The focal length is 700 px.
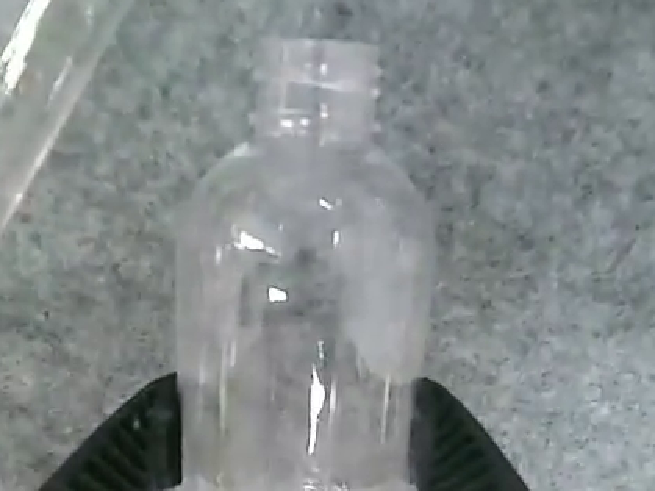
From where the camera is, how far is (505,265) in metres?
0.133

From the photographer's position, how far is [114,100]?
118 millimetres

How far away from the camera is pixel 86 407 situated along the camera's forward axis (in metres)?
0.132

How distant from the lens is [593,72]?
12.4 centimetres

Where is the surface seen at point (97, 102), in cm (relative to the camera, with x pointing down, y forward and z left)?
(-2.3, 11.8, 3.8)

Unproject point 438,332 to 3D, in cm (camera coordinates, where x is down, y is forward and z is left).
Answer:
(1.6, 13.2, -2.1)

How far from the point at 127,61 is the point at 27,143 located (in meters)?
0.022

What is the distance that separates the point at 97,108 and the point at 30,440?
65 mm

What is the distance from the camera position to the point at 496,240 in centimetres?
13.1

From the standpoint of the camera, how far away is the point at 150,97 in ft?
0.389

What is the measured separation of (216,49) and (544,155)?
6.0cm

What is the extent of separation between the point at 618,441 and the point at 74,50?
12.8cm

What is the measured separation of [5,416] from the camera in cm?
13.1

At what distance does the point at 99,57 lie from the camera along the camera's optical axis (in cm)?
11.6

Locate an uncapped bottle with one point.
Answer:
(302, 279)
